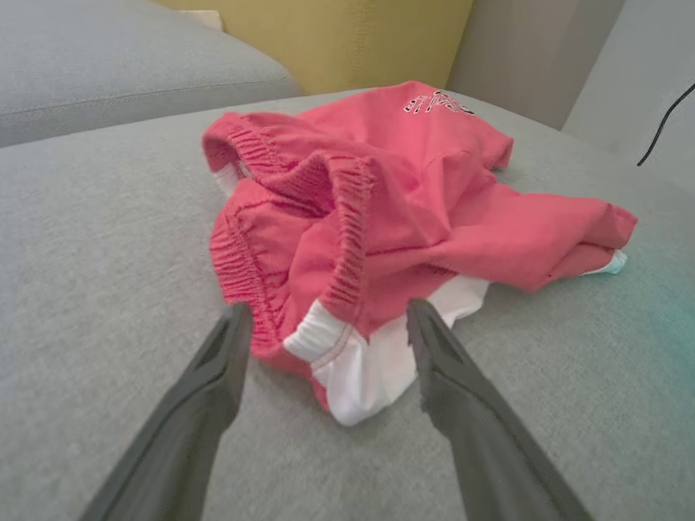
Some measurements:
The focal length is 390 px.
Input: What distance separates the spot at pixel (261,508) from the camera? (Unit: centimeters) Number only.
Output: 12
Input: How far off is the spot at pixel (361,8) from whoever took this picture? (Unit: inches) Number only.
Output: 24
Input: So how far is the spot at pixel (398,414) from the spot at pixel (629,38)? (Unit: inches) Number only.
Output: 40
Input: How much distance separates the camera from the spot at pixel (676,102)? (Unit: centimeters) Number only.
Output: 79
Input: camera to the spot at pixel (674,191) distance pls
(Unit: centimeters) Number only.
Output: 44
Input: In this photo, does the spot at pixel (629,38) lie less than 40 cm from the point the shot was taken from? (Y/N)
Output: N.
